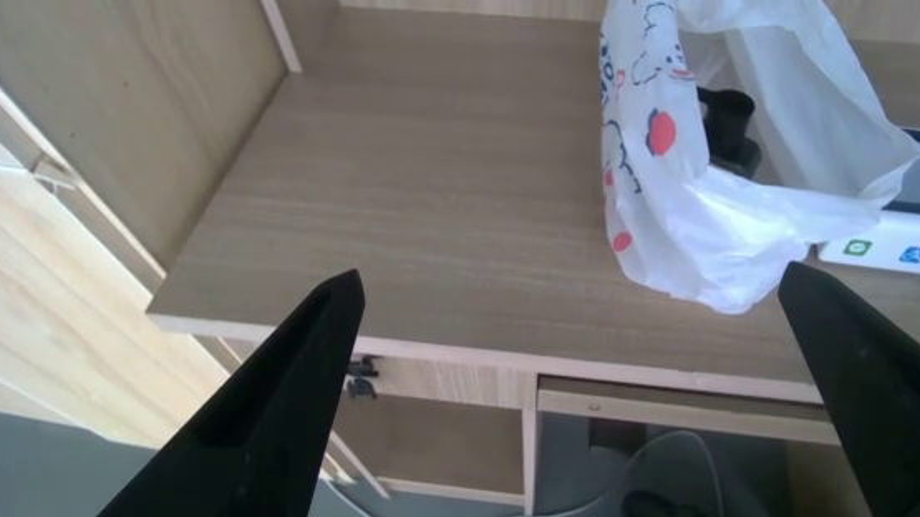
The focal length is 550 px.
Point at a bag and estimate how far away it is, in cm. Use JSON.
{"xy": [708, 229], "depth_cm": 33.5}
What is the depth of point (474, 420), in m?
1.014
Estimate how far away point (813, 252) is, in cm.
47.2
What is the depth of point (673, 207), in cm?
34.0
